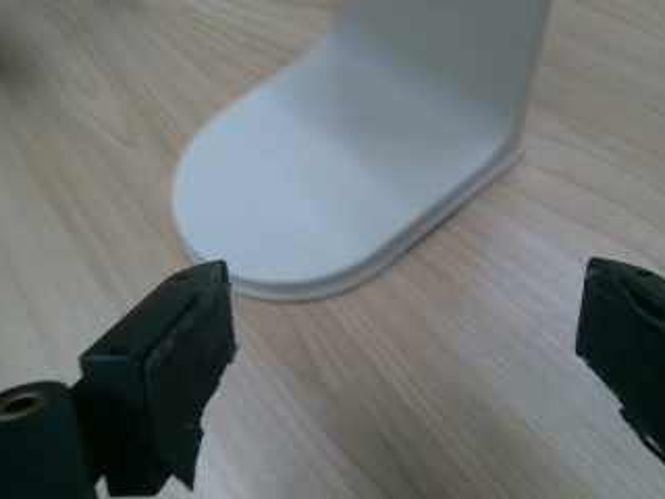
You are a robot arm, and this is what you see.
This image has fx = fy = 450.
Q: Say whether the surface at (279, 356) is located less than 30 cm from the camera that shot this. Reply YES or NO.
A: YES.
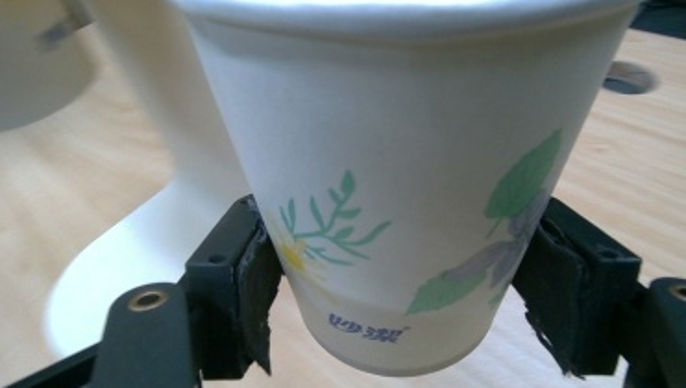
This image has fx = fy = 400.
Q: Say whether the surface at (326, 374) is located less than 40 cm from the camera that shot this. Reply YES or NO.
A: YES.
